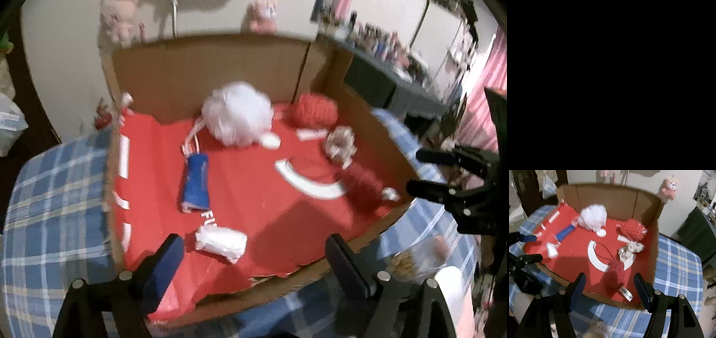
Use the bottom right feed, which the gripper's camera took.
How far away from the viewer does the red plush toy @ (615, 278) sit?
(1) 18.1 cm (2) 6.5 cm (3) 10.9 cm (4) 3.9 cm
(1)
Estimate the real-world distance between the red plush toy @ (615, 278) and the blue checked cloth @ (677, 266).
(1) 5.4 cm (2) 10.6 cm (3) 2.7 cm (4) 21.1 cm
(4)
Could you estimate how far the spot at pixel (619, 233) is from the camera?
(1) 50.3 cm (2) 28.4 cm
(2)
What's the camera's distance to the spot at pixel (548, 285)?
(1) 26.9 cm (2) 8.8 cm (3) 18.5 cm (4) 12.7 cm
(3)
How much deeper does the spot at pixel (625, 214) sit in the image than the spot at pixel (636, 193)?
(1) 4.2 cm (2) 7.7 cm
(2)
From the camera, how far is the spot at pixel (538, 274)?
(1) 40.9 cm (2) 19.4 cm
(2)
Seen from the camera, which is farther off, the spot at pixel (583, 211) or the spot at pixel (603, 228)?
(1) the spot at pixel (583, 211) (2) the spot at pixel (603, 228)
(2)
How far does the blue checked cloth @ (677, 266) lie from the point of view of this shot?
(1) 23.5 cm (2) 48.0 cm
(1)
